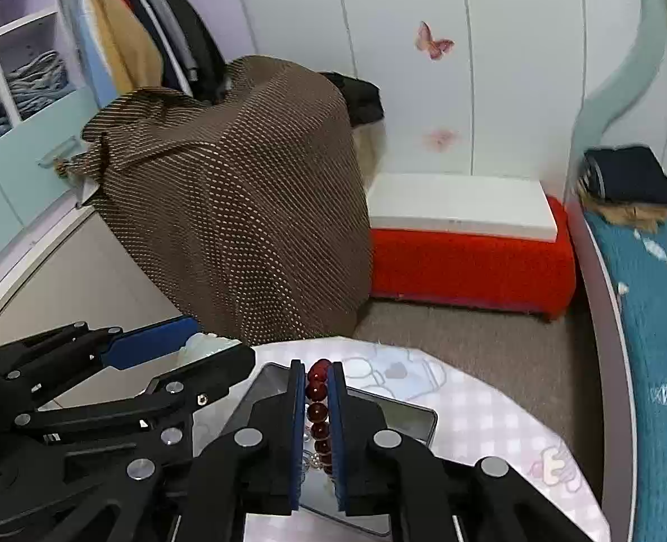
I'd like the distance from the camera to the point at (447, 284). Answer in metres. around 1.114 metres
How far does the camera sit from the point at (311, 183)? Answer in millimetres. around 761 millimetres
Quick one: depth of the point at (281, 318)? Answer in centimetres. around 74.1 centimetres
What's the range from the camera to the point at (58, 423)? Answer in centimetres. around 7.8 centimetres
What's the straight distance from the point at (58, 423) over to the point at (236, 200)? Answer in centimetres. around 54.6 centimetres
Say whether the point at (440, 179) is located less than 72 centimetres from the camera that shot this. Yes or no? no
